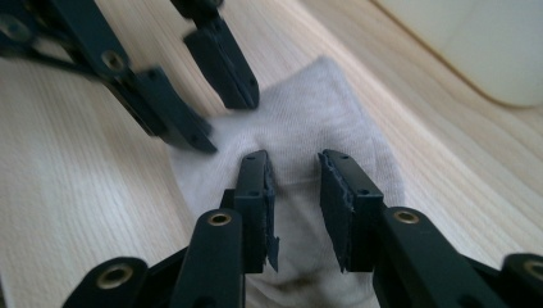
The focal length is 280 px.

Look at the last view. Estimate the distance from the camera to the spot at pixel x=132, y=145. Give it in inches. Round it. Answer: 5
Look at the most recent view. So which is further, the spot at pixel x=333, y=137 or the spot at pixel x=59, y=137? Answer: spot at pixel x=59, y=137
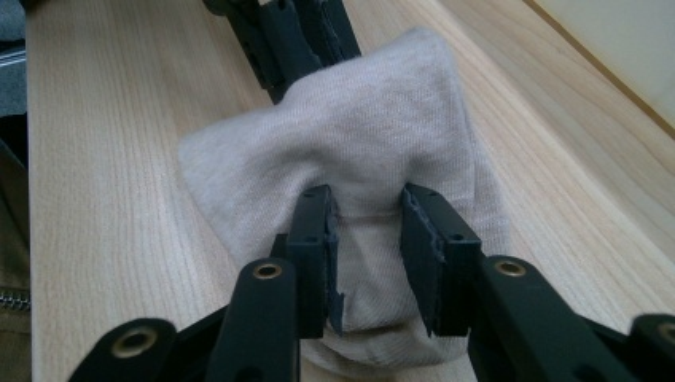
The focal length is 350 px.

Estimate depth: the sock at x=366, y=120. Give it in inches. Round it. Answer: 3
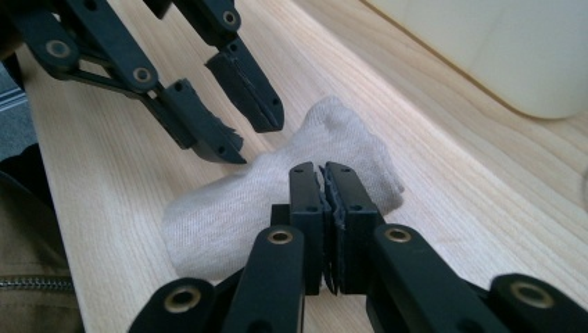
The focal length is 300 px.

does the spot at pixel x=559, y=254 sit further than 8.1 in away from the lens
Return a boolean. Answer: false
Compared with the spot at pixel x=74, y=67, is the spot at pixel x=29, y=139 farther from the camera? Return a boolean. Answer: true
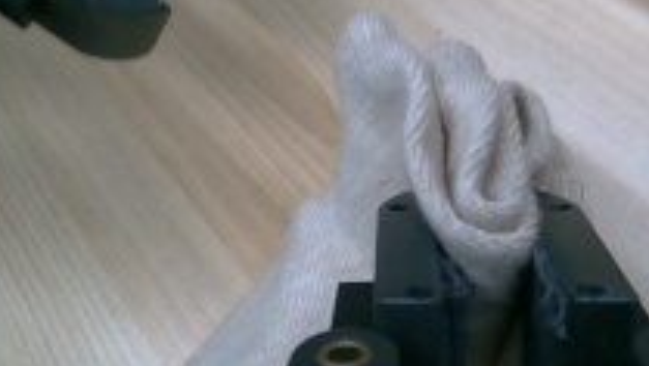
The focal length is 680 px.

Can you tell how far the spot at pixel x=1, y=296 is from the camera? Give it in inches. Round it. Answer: 7
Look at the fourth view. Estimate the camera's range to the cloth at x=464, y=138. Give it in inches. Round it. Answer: 4
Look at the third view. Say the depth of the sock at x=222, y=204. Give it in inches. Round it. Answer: 4
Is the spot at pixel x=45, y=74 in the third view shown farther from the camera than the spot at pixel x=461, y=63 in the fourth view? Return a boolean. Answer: true
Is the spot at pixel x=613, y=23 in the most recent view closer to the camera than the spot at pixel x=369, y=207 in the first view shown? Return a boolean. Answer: false
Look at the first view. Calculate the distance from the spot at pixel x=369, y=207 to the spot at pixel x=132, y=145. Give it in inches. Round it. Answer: 5
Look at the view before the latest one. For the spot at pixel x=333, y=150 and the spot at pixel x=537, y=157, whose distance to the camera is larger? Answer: spot at pixel x=537, y=157
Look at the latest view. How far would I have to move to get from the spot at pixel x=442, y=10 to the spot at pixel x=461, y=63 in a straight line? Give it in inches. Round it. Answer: 4
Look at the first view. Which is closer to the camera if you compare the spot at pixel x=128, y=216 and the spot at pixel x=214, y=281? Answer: spot at pixel x=214, y=281
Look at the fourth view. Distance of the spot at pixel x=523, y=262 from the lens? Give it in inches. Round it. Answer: 3
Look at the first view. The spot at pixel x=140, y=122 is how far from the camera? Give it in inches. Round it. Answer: 4
